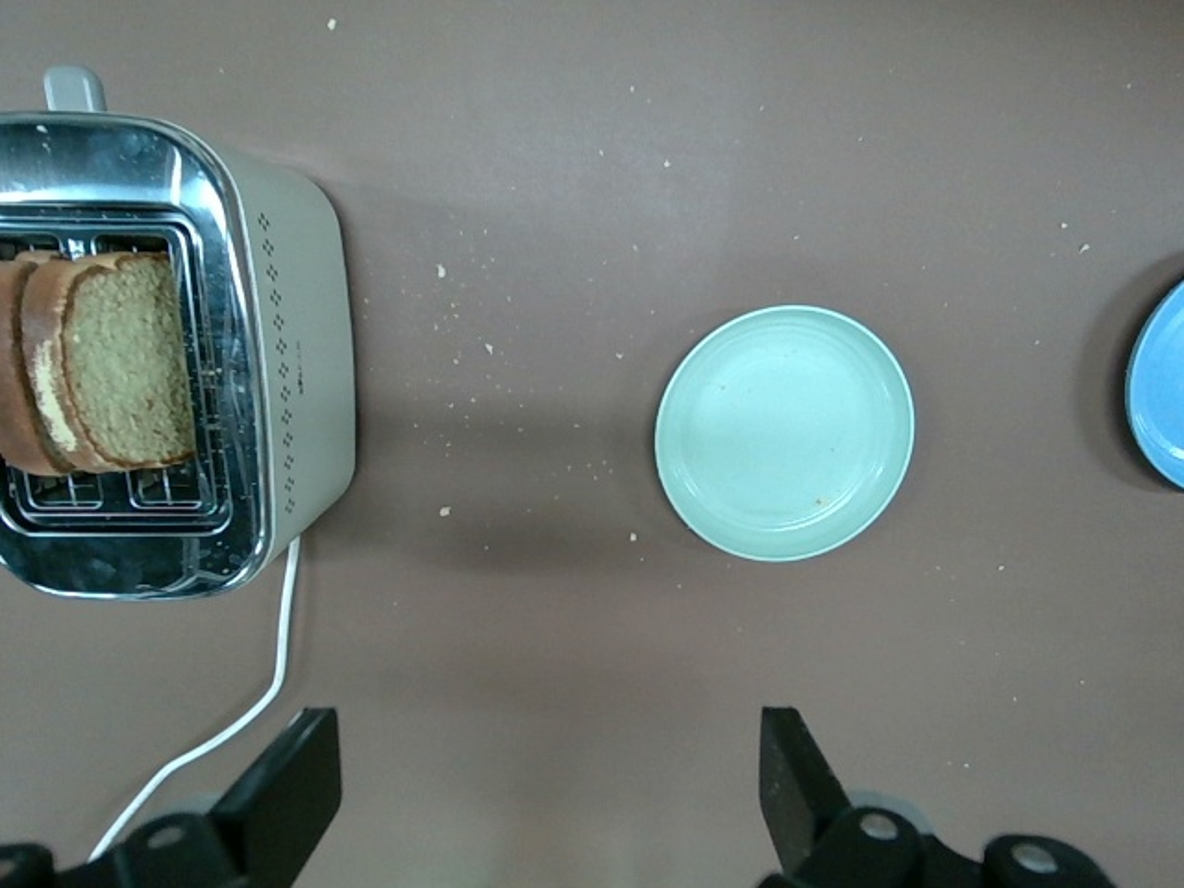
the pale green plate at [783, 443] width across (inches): 7.8
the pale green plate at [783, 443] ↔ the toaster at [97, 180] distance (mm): 462
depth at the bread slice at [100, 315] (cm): 33.0
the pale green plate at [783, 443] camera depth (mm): 563
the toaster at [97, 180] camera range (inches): 13.3
